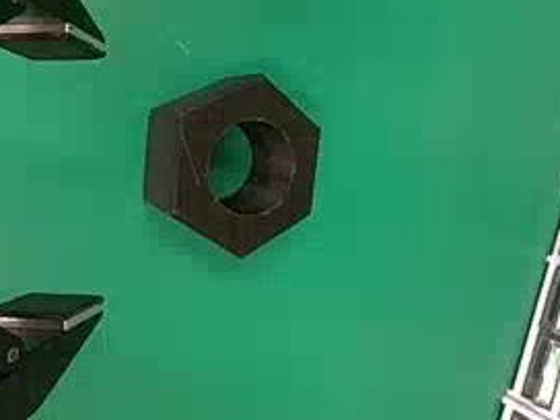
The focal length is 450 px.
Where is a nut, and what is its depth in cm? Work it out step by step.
Position in the image: (241, 219)
Edges: (148, 154), (314, 173)
Span in pixels = sqrt((314 - 148)^2 + (173 - 154)^2) = 167 px
True span ≈ 9.2 cm
Depth = focal length * true span / span in pixels = 450 * 9.2 / 167 = 24.8 cm
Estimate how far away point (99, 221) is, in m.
0.243
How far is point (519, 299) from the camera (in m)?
0.493
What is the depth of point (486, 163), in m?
0.425
